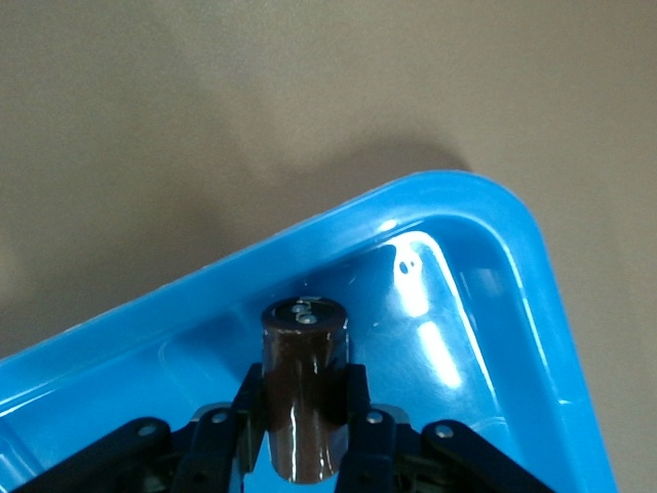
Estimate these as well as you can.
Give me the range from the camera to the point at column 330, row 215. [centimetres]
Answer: roughly 11.6 centimetres
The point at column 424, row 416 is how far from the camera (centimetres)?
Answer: roughly 17.3 centimetres
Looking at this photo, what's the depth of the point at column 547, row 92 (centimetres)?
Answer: roughly 14.2 centimetres
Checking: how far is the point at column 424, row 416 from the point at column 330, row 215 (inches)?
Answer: roughly 4.3 inches
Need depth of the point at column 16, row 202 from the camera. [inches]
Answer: roughly 5.6 inches
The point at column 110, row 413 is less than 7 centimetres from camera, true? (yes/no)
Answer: no
